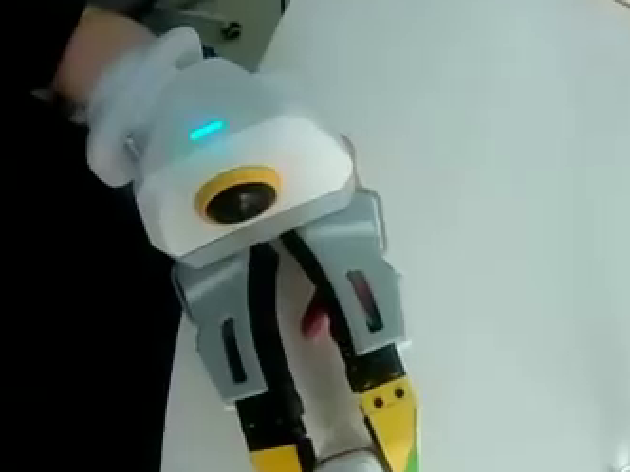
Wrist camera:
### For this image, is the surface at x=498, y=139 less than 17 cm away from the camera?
No

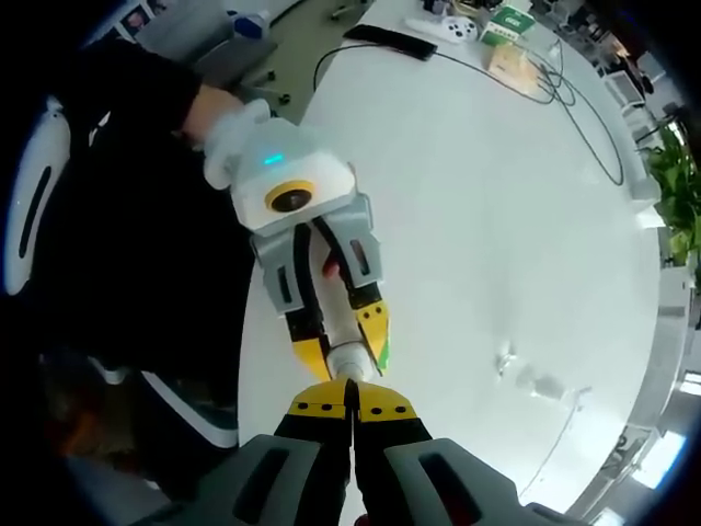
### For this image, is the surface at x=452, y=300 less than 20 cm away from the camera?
No

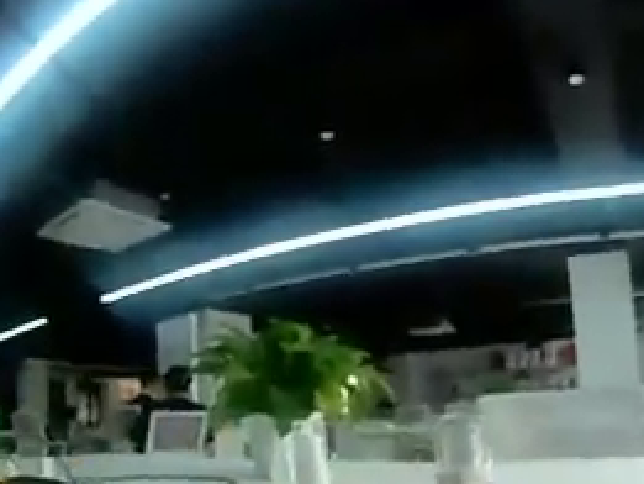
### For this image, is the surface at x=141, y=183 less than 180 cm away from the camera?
No

